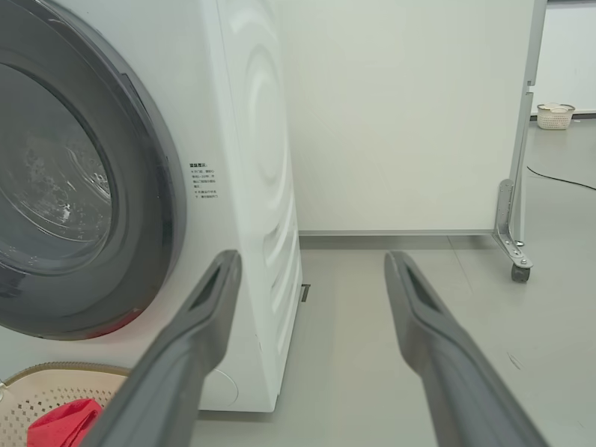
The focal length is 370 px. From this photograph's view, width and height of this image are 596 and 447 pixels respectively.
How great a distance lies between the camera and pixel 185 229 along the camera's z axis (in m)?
0.500

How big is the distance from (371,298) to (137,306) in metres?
0.657

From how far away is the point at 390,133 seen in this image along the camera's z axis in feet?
3.476

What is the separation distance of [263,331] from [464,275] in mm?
709

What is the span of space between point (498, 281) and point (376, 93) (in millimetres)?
615

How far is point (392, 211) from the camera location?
1.151 meters

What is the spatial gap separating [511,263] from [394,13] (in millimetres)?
762

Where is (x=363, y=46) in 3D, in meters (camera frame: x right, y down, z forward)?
(0.167, -0.455, 0.980)

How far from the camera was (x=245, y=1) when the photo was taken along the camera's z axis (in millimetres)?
567

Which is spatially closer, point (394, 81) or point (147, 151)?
point (147, 151)

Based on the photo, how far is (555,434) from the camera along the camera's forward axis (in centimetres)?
55.2

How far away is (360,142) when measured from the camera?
1.082 m

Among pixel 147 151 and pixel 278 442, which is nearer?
pixel 147 151

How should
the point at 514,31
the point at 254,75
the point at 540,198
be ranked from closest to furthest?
the point at 254,75
the point at 514,31
the point at 540,198

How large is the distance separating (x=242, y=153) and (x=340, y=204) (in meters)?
0.685

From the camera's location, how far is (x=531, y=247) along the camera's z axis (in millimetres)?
1159

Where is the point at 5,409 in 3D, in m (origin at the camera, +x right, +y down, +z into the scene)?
(-0.497, 0.314, 0.573)

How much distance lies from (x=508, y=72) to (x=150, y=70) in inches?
34.96

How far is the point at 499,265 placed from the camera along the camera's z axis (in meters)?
1.076

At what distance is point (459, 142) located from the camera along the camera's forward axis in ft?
3.410

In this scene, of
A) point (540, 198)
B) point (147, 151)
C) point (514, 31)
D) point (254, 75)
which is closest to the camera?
point (147, 151)

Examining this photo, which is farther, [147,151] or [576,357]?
[576,357]

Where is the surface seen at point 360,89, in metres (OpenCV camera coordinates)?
(0.167, -0.361, 1.023)
